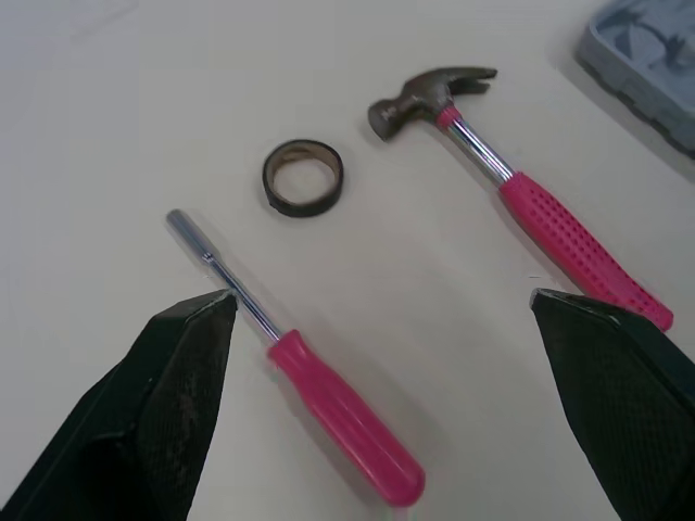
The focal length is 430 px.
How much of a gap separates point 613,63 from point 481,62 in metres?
0.071

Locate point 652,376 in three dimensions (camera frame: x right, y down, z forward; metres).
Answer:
(0.045, 0.017, 0.063)

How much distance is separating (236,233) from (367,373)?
9.5 centimetres

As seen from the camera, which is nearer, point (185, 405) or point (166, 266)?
point (185, 405)

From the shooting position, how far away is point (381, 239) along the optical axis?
8.56 inches

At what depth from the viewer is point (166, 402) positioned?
6.4 centimetres

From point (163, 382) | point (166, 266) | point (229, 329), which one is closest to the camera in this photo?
point (163, 382)

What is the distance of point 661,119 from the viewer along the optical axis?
0.765 feet

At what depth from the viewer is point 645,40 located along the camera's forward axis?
24.5 centimetres

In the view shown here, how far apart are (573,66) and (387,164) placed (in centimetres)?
13.2

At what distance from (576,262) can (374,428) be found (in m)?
0.125

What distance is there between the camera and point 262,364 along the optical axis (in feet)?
0.643

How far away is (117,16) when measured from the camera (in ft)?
0.860

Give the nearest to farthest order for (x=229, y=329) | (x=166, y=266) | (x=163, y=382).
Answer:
(x=163, y=382)
(x=229, y=329)
(x=166, y=266)

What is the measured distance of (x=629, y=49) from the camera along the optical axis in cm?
24.3

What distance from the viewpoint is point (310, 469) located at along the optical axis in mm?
184

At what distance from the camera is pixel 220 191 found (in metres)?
0.223

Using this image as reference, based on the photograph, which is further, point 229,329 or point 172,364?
point 229,329

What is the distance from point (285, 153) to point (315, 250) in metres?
0.055

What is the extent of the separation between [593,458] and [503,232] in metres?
0.156

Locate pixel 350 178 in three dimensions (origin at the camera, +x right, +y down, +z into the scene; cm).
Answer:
(0.1, -4.4, 22.7)

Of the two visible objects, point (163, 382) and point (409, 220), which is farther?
point (409, 220)

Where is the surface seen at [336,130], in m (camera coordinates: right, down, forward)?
(-0.006, -0.072, 0.235)
